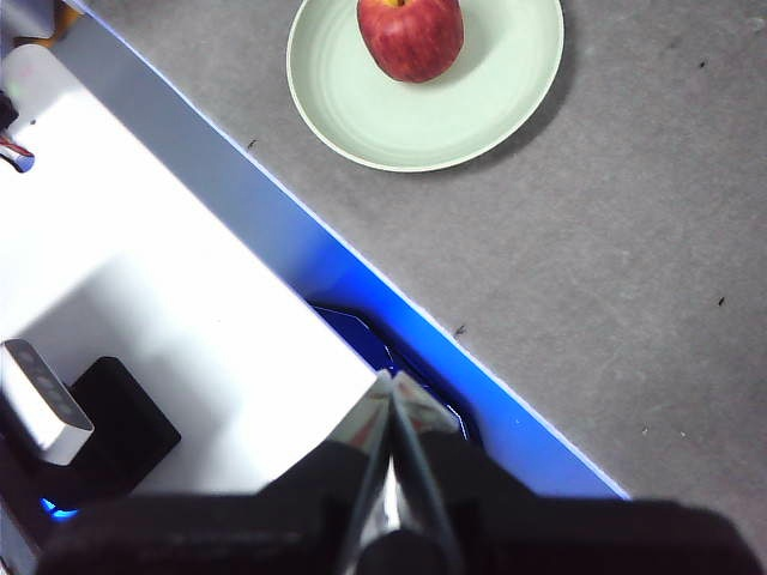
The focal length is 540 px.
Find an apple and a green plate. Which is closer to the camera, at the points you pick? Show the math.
Apple: at (414, 36), depth: about 35.3 cm
Green plate: at (396, 126), depth: about 40.3 cm
Comparison: 35.3 < 40.3
Answer: apple
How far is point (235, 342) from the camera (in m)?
0.390
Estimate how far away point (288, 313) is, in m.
0.389
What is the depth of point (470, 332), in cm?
36.6
